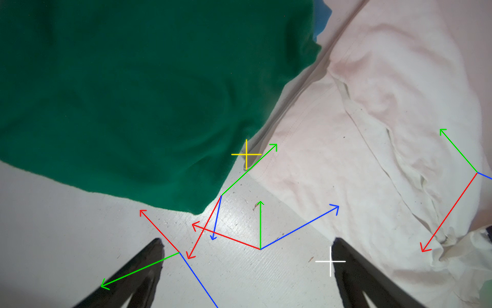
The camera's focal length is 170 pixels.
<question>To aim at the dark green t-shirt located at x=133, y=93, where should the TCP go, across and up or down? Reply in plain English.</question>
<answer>Shift 2.6 inches left and 2.8 inches up.</answer>
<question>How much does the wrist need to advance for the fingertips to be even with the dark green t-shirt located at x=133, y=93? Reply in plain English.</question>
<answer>1.7 inches in the pointing direction.</answer>
